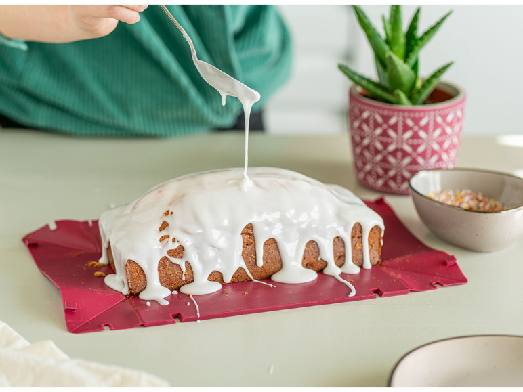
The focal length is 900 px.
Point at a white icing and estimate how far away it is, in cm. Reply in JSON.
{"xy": [227, 216], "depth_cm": 78.0}
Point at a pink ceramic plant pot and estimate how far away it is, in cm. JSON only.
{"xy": [404, 137], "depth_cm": 94.6}
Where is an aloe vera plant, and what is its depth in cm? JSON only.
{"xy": [398, 59], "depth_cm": 90.4}
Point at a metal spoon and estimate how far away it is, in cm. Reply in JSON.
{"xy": [218, 75], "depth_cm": 79.6}
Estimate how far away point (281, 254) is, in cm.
79.9
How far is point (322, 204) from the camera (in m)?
0.807
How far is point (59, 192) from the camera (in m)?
0.966
